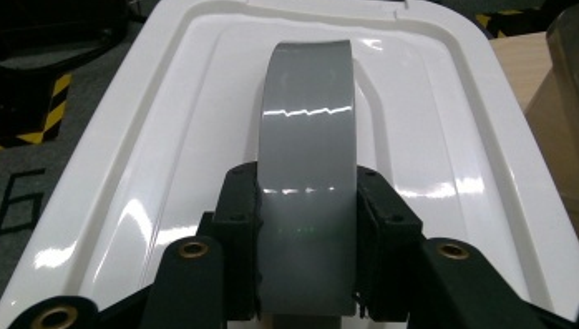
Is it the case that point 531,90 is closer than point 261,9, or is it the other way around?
point 261,9

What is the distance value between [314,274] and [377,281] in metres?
0.02

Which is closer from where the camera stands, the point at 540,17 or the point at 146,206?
the point at 146,206

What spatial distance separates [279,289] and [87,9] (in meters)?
1.54

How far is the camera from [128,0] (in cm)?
158.6

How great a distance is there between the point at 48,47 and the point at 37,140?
48.7cm

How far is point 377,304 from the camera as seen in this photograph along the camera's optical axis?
0.250ft

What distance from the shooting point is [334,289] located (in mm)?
85

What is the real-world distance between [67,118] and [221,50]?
1207 millimetres

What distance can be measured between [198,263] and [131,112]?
8.7 cm

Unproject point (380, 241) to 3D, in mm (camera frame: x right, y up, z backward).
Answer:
(18, -16, -74)

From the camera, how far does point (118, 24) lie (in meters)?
1.39

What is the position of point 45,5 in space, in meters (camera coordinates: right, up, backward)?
(-0.856, 0.557, -1.228)

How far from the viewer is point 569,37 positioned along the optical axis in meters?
0.18

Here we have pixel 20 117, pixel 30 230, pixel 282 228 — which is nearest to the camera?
pixel 282 228

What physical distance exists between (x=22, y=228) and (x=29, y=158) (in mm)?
248

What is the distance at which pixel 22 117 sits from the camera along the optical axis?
3.694 ft

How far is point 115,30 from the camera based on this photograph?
1.40m

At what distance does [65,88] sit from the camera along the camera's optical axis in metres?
1.24

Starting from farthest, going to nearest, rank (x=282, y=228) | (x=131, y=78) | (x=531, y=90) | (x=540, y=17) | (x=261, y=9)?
(x=540, y=17) > (x=531, y=90) > (x=261, y=9) > (x=131, y=78) > (x=282, y=228)

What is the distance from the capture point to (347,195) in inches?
3.36

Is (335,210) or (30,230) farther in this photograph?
(30,230)

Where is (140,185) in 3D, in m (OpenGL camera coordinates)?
(-0.049, -0.007, -0.115)
